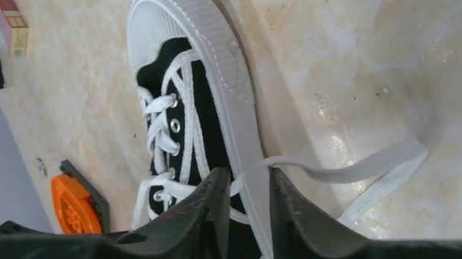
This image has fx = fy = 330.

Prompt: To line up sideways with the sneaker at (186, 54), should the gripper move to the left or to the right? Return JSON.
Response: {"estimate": "left"}

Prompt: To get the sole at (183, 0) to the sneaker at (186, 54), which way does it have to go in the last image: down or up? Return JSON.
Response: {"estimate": "down"}

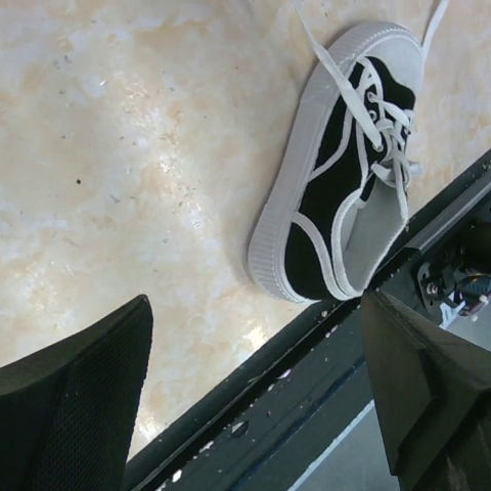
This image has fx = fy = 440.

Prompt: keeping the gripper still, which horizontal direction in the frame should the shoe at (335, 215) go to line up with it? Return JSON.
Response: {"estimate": "left"}

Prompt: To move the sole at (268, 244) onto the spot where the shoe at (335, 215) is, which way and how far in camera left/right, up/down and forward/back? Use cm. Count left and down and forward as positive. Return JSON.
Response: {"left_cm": -4.6, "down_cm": -2.1, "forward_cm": -2.9}

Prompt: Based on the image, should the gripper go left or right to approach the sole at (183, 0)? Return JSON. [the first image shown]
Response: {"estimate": "left"}

